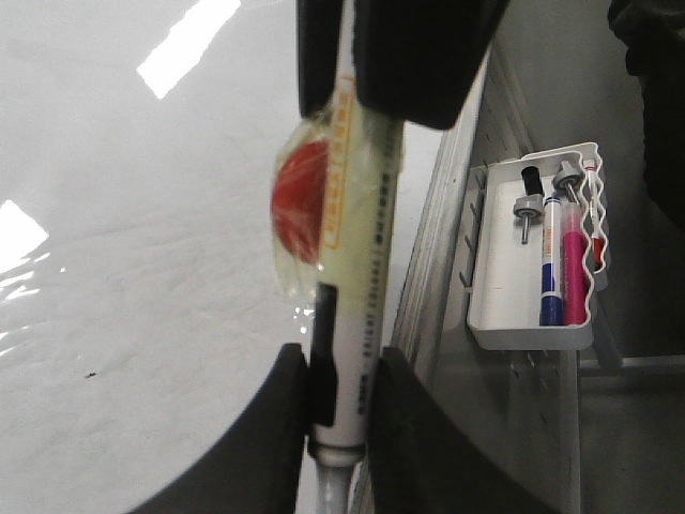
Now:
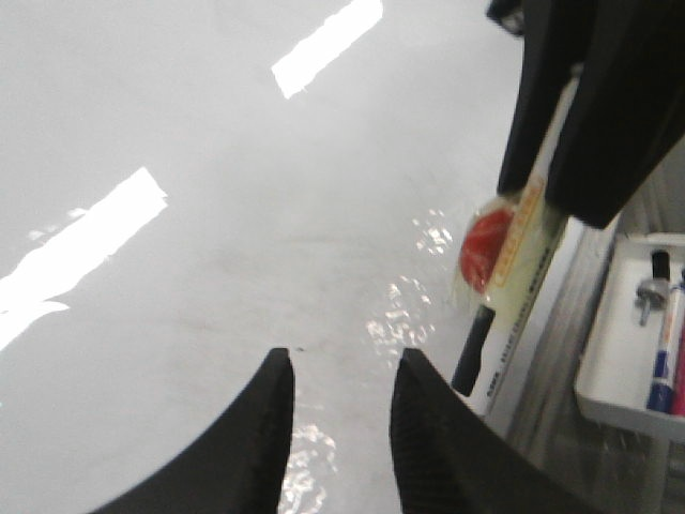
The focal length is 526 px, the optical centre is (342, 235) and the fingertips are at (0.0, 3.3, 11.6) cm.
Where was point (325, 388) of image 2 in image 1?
[133, 415]
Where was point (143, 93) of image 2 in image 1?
out of view
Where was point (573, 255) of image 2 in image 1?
[429, 187]
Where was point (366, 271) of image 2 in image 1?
[181, 255]
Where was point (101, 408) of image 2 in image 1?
out of view
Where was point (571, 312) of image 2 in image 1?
[432, 245]
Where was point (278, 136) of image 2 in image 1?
[53, 118]
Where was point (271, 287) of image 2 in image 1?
[46, 305]
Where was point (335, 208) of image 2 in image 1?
[134, 188]
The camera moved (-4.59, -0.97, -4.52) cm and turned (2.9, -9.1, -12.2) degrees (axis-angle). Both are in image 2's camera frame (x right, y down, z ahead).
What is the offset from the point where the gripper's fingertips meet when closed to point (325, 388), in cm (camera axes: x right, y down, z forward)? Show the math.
In image 1: (133, 415)
Lens distortion: small
Without the rotation = (133, 415) rotated by (-2.9, 9.1, 12.2) degrees = (188, 396)
Shift in x = 188 - 325 = -137 px
Pixels from centre = 188 - 342 = -154 px
Depth = (focal length * move right - pixels from centre * move ahead) / shift = (526 * (-4.59) - (-154) * (-4.52)) / (-137) = (-2414.34 - 696.08) / (-137) = -3110.42 / (-137) = 22.7 cm
Right of the camera = (x - centre x) * depth / focal length = (325 - 342) * 22.7 / 526 = -0.7 cm
Down from the camera = (y - centre y) * depth / focal length = (388 - 235) * 22.7 / 526 = 6.6 cm
From the fingertips = (right, down, depth) - fingertips = (-0.7, 6.6, 22.7) - (0.0, 3.3, 11.6) = (-0.7, 3.3, 11.1) cm
Between the fingers? no
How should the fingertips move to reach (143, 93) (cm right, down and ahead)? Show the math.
In image 1: out of view, so can't triangulate
Depth by eye ~ 29.2 cm
Right of the camera ~ -10.9 cm
Down from the camera ~ -7.8 cm
From the fingertips = (right, down, depth) - fingertips = (-10.9, -7.8, 29.2) - (0.0, 3.3, 11.6) = (-10.9, -11.1, 17.6) cm
Between the fingers? no
